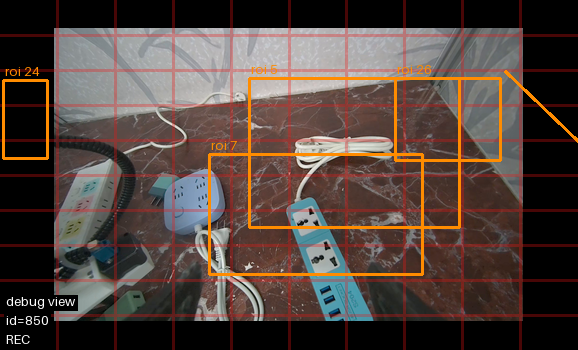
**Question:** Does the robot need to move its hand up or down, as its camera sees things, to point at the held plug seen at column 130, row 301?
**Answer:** The answer is down.

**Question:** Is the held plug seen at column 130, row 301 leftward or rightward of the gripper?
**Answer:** For the held plug seen at column 130, row 301, it's left.

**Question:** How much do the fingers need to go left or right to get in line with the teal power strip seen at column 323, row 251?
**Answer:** 57 millimeters right, roughly.

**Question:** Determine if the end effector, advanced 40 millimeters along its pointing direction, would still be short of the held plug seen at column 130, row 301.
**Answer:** yes

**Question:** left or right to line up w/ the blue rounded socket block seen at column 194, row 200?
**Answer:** Left, no doubt.

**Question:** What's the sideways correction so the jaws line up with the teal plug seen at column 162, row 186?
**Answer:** Just about 230 millimeters left.

